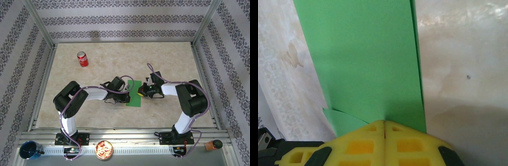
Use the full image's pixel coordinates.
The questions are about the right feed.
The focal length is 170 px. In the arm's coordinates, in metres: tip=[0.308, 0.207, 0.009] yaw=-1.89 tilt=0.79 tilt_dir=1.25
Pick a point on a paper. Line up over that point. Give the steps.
Paper: pixel (362, 47)
Spot straight below the gripper: (386, 127)
Offset right in the picture ≈ -0.016 m
Offset up in the picture ≈ 0.044 m
Picture right, in the arm's axes = (cos(yaw), sin(yaw)) = (cos(-1.89), sin(-1.89)) = (-0.314, -0.949)
Picture up, in the arm's axes = (-sin(yaw), cos(yaw)) = (0.949, -0.314)
Move = offset right × picture right + offset up × picture up = -0.016 × (-0.314, -0.949) + 0.044 × (0.949, -0.314) = (0.047, 0.001) m
Goal = tip + move = (0.308, 0.207) + (0.047, 0.001) = (0.355, 0.208) m
Distance to move = √(0.047² + 0.001²) = 0.047 m
Already lined up (within 0.02 m)? 0.047 ≥ 0.02, so no
